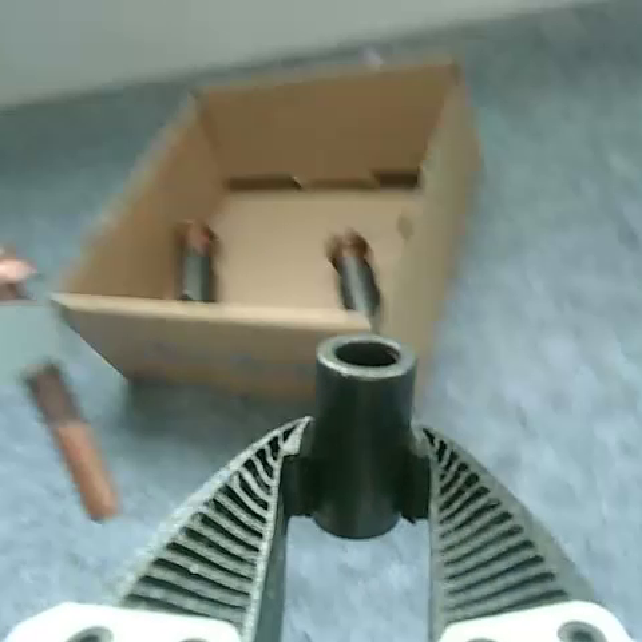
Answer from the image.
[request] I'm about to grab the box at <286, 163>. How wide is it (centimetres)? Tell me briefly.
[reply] Approximately 17.5 centimetres.
